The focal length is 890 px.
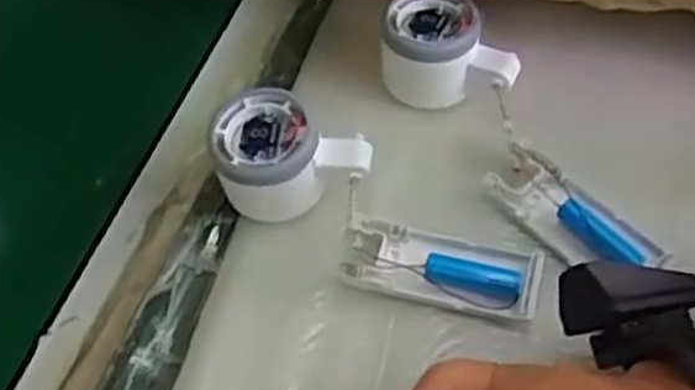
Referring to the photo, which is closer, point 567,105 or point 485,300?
point 485,300

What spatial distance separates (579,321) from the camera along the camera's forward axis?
0.399 m

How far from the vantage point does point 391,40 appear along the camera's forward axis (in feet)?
1.682

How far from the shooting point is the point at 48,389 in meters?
0.463

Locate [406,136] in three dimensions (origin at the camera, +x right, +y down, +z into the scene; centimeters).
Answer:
(3.6, -3.6, 53.8)

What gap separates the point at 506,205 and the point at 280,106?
0.446 feet

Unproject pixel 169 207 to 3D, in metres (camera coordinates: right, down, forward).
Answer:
(-0.102, 0.007, 0.522)

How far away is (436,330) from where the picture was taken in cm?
46.5

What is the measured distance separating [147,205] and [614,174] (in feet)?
0.913

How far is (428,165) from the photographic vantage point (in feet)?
1.688

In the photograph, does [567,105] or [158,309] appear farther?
[567,105]

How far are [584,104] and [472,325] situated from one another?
16.8 cm

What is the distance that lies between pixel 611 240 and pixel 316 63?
21.2cm

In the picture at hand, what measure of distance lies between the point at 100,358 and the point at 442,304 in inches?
6.97

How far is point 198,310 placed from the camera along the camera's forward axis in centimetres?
48.5

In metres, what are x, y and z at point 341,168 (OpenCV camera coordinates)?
(-0.003, -0.015, 0.482)

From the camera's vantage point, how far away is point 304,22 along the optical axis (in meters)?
0.573

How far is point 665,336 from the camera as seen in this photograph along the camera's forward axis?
0.374 m

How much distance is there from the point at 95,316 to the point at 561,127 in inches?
11.35

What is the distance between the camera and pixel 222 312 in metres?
0.484
